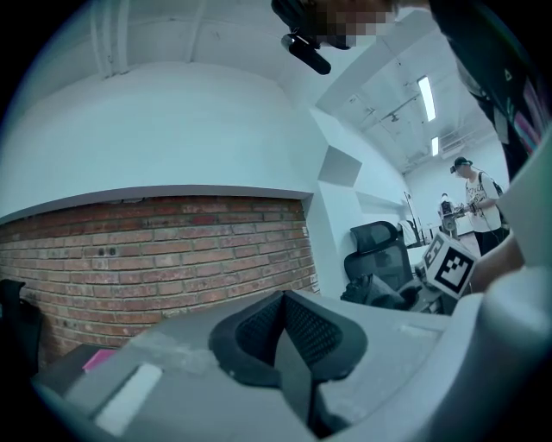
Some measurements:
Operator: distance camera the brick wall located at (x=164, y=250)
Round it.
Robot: As far as I can tell, the brick wall located at (x=164, y=250) is 0.44 m from the camera.
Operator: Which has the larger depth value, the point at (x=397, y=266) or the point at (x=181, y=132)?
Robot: For the point at (x=397, y=266) versus the point at (x=181, y=132), the deeper object is the point at (x=397, y=266).
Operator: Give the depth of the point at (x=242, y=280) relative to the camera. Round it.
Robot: In camera coordinates, the point at (x=242, y=280) has a depth of 0.57 m.
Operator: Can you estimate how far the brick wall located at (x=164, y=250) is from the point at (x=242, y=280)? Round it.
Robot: The segment joining the point at (x=242, y=280) and the brick wall located at (x=164, y=250) has a length of 0.37 m.
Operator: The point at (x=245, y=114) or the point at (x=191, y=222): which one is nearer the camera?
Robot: Between the point at (x=245, y=114) and the point at (x=191, y=222), the one closer to the camera is the point at (x=191, y=222).
